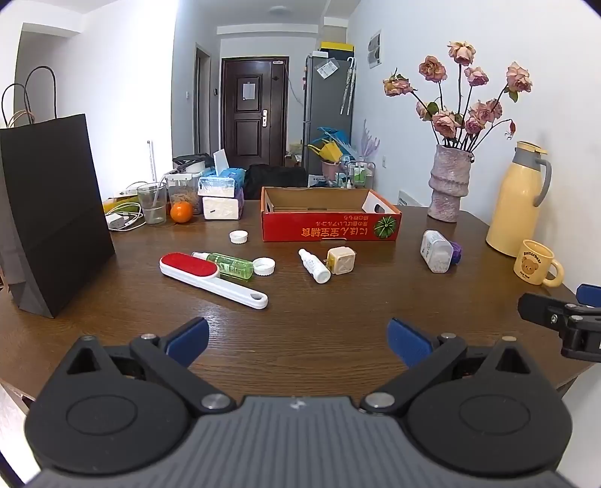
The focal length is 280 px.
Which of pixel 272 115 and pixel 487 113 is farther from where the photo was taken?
pixel 272 115

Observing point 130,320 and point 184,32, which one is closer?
point 130,320

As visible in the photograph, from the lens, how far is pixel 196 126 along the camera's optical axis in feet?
11.469

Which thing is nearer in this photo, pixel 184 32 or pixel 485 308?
pixel 485 308

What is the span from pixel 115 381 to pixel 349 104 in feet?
11.304

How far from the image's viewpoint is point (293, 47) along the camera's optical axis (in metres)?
3.903

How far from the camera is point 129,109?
2.351 m

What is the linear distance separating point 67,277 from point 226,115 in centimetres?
480.5

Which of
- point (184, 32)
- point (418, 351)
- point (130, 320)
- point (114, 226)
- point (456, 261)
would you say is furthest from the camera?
point (184, 32)

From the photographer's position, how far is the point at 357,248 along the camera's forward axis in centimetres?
62.6

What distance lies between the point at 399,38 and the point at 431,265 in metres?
1.900

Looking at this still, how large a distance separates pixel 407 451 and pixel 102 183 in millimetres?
3650

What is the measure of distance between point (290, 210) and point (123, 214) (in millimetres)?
530

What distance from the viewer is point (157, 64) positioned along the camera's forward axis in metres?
2.168

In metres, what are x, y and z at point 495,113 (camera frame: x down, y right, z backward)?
(-0.397, 0.568, -0.594)

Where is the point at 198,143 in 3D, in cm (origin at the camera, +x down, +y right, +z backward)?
(-153.7, -145.3, -366.0)

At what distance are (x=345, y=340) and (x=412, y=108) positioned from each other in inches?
66.57

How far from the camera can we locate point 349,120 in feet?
9.990

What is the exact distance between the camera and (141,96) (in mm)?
2304

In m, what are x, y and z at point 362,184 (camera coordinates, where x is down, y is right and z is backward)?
(-0.552, 0.523, -2.248)

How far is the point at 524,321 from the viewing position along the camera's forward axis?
1.253ft

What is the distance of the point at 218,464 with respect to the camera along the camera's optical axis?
0.039 m

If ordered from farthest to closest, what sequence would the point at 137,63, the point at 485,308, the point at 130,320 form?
the point at 137,63, the point at 485,308, the point at 130,320
